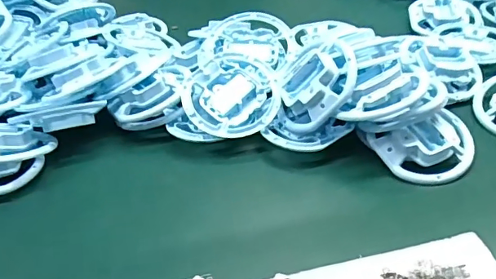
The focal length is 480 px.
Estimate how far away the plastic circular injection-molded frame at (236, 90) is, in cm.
51.9
